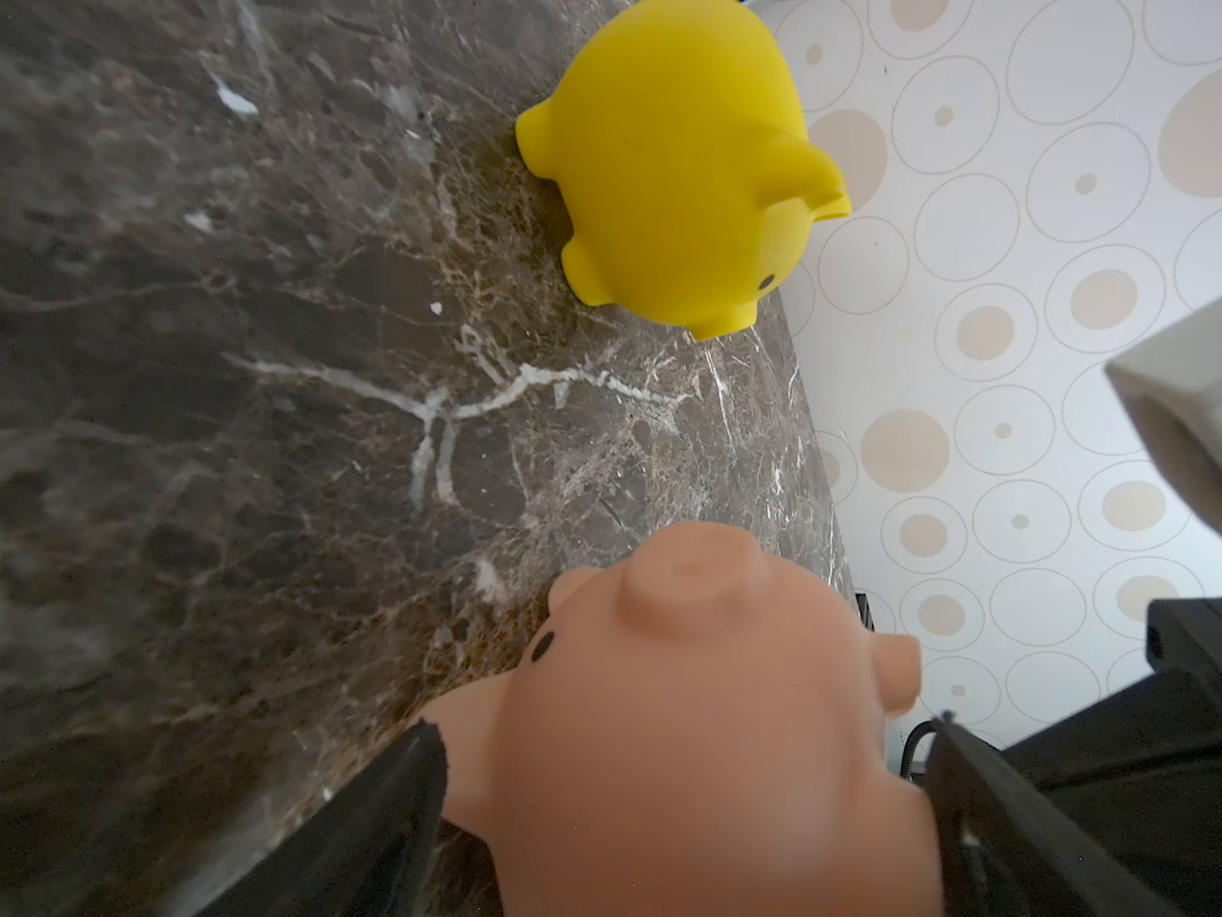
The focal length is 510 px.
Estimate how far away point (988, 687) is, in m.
0.707
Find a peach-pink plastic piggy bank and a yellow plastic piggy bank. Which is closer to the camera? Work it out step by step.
Peach-pink plastic piggy bank: pixel (671, 775), depth: about 8.5 cm
Yellow plastic piggy bank: pixel (667, 138), depth: about 17.7 cm
Comparison: 8.5 < 17.7
Closer: peach-pink plastic piggy bank
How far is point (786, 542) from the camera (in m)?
0.429
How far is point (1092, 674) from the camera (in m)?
0.654
